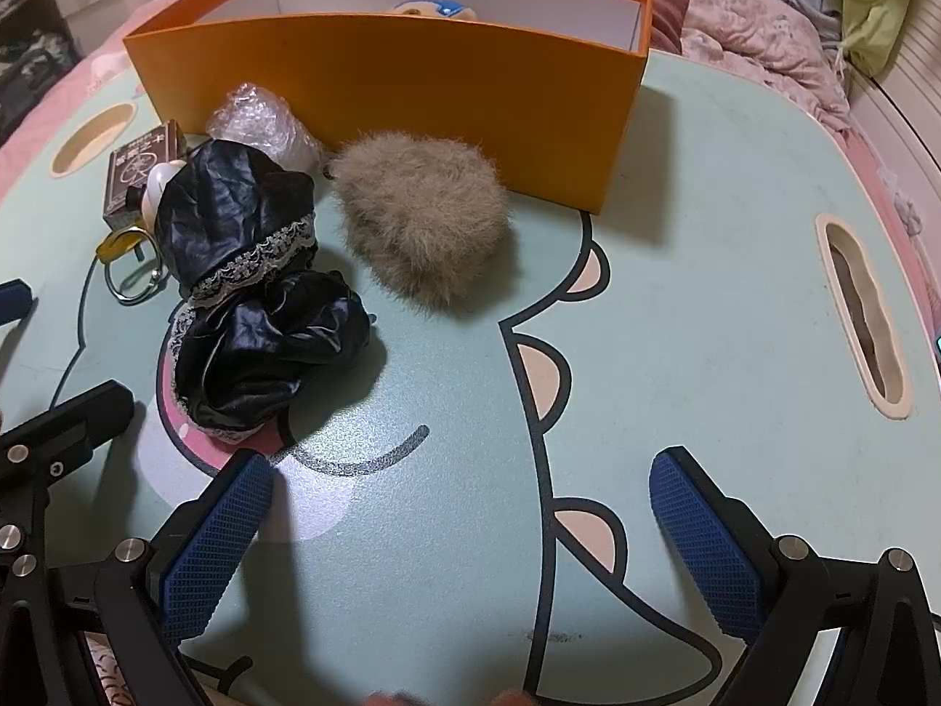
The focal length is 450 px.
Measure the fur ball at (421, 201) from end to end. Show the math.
Physical size ≈ 5.8 cm
Opposite edges: (406, 133), (447, 309)
Size in pixels = √((447 − 406)² + (309 − 133)²) = 181 px
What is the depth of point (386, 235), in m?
0.124
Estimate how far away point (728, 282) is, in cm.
14.5
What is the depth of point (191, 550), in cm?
6.5
